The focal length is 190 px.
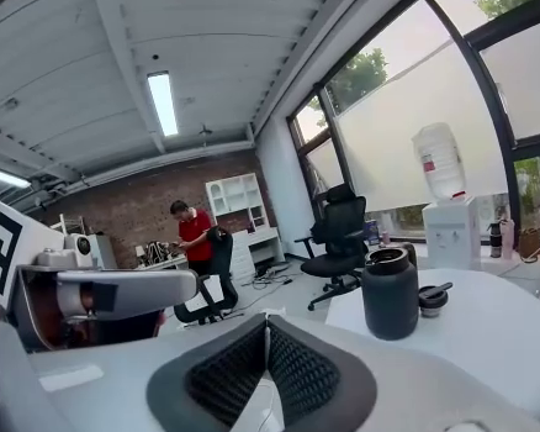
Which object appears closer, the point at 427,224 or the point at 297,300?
the point at 427,224

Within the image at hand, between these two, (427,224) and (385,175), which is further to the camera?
(385,175)

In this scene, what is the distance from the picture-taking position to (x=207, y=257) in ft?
6.479

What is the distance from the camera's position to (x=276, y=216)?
3.768 m

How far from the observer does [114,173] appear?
267.2cm

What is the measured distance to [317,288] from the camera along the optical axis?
211.0 cm

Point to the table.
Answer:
(490, 340)

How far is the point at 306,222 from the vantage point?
2953mm

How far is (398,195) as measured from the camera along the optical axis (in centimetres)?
168.3

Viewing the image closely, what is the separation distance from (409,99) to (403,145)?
41.7 cm

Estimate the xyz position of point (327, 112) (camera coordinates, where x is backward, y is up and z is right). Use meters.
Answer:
(-2.157, 1.307, 0.724)

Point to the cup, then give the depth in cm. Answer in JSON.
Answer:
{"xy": [390, 293], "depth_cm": 33.1}

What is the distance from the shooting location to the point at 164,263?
8.776 feet

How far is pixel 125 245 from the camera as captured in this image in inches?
113.00

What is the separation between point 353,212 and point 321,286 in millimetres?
974

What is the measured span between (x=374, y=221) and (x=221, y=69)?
2.464m

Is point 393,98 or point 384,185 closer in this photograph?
point 393,98

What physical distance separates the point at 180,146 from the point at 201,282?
2957 mm

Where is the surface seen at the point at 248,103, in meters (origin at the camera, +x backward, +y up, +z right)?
(-2.716, 1.796, -0.337)
